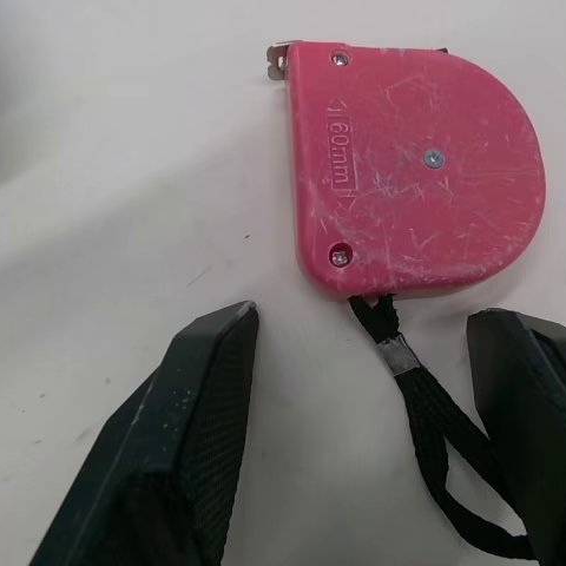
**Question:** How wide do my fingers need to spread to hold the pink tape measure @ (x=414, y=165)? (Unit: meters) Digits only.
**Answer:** 0.055

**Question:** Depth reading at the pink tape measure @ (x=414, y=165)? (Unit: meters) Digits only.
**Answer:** 0.096

